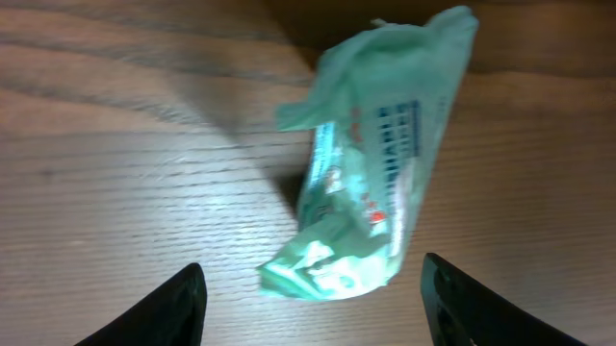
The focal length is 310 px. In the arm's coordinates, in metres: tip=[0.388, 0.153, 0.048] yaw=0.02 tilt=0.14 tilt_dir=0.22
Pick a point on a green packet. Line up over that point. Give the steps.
Green packet: at (375, 107)
Spot straight below the gripper: (295, 234)
Error right in the picture ≈ 0.022 m
Error up in the picture ≈ 0.052 m
Picture right, in the arm's axes = (cos(yaw), sin(yaw)) = (cos(0.02), sin(0.02)) = (1.000, 0.020)
Picture up, in the arm's axes = (-sin(yaw), cos(yaw)) = (-0.020, 1.000)
Move = error right × picture right + error up × picture up = 0.022 × (1.000, 0.020) + 0.052 × (-0.020, 1.000) = (0.021, 0.052) m
Target = tip + move = (0.388, 0.153) + (0.021, 0.052) = (0.409, 0.205) m
Length of the move = √(0.021² + 0.052²) = 0.056 m
Lined up to begin with (within 0.02 m)? 0.056 ≥ 0.02, so no
